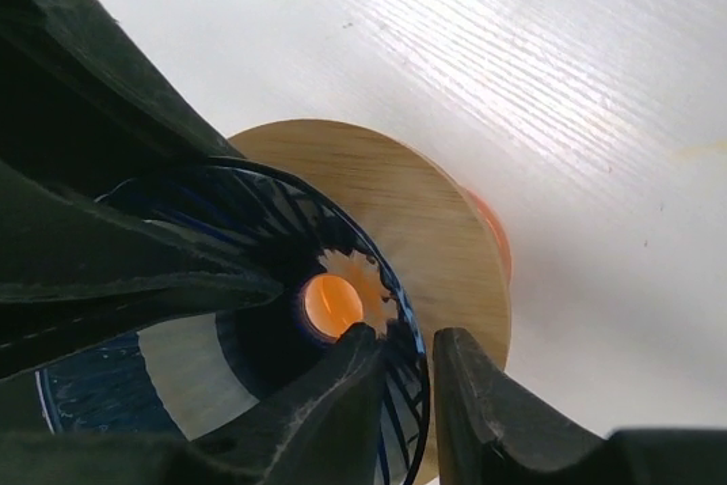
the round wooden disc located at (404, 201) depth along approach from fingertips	4 centimetres.
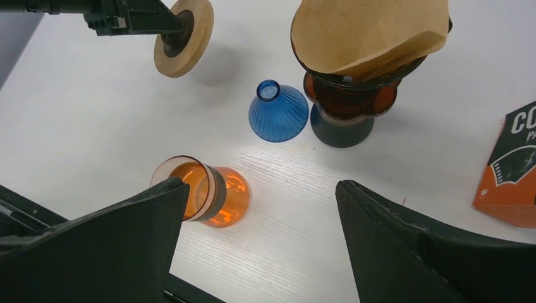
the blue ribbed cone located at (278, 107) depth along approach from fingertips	20 centimetres.
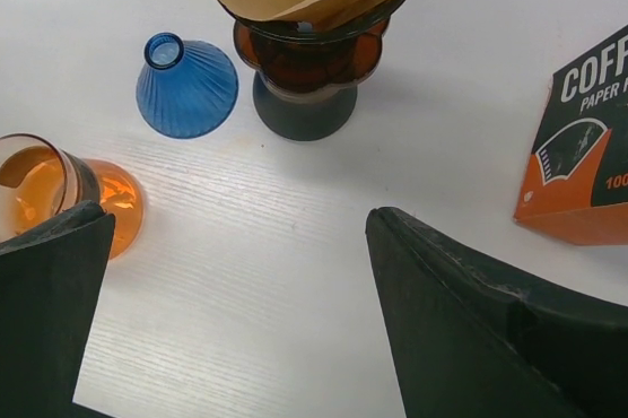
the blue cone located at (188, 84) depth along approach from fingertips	22 centimetres.
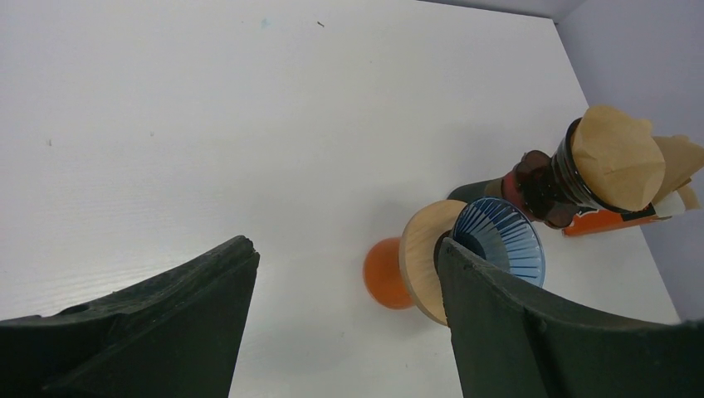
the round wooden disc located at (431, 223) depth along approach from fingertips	12 centimetres.
